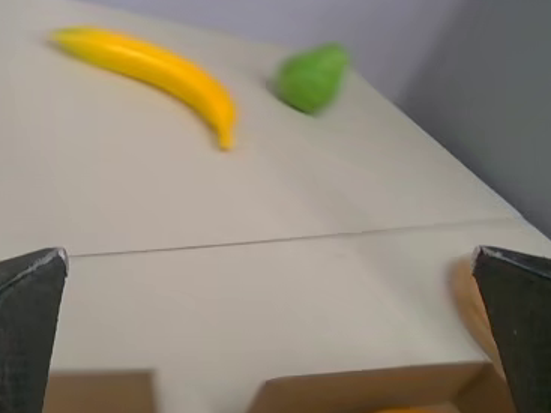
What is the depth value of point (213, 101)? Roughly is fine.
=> 22 in
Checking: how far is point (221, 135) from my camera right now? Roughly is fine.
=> 21 in
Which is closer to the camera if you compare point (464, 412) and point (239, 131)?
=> point (464, 412)
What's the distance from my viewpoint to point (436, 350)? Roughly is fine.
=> 18 in
